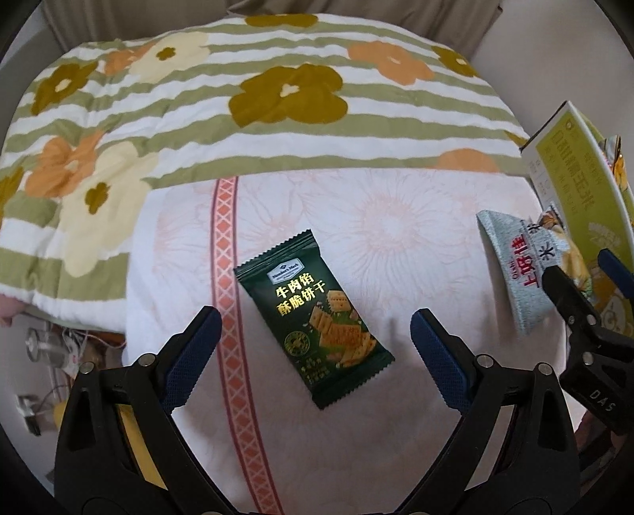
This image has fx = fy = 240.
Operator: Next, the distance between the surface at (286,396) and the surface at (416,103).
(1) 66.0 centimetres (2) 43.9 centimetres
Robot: (1) 66.0 centimetres
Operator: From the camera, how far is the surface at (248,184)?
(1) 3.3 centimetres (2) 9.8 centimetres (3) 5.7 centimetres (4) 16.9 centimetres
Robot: (4) 16.9 centimetres
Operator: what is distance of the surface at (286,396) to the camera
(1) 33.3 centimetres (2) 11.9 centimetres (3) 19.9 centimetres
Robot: (2) 11.9 centimetres
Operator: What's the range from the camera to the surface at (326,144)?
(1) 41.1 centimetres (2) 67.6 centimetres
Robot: (1) 41.1 centimetres
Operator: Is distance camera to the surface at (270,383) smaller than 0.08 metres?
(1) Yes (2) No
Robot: (2) No
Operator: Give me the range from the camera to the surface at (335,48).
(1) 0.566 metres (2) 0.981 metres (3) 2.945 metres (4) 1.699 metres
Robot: (1) 0.566 metres
